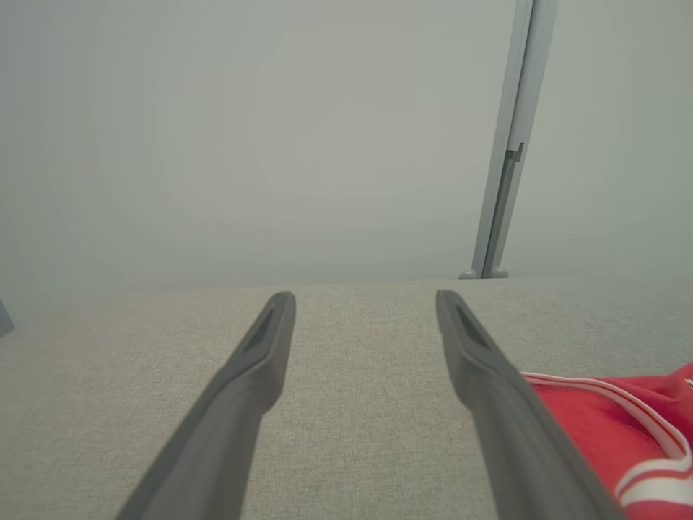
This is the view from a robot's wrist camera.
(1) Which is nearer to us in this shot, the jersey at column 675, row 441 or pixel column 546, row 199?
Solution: the jersey at column 675, row 441
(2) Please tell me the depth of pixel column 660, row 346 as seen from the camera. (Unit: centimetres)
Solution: 30 centimetres
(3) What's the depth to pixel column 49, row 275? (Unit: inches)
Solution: 25 inches
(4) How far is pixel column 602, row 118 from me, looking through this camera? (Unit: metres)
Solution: 0.60 metres
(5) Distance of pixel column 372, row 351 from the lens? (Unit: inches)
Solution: 12 inches
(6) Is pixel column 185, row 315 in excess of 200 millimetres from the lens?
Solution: yes
